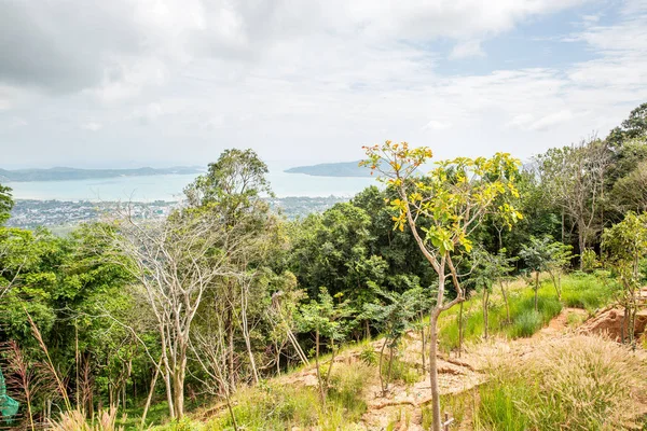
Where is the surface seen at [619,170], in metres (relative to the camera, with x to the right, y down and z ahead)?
(14.01, -2.12, 16.42)

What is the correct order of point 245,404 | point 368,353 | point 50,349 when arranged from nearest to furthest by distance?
1. point 245,404
2. point 368,353
3. point 50,349

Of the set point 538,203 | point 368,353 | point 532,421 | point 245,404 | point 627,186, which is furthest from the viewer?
point 538,203

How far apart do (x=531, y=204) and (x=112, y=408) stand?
19977mm

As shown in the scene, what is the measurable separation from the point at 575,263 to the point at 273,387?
56.2ft

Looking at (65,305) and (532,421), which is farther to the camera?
(65,305)

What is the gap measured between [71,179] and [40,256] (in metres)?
43.9

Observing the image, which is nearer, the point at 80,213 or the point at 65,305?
the point at 65,305

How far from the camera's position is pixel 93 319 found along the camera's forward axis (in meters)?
10.6

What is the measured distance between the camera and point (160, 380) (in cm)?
1669

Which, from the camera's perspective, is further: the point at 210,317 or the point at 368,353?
the point at 210,317

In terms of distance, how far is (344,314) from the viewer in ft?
17.6

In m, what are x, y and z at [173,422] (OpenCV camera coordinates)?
(-1.92, 2.65, 4.43)

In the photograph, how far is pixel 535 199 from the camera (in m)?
18.1

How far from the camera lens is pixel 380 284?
14555 millimetres

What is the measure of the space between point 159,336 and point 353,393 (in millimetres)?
10203

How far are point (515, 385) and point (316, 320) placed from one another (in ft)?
8.09

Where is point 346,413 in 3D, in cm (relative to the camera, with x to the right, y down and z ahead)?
(30, 252, 442)

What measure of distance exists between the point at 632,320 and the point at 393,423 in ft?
11.5

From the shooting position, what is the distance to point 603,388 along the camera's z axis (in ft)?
9.82

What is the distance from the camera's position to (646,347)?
4.48 meters

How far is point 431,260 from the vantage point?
3.33m

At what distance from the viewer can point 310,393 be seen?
15.8ft
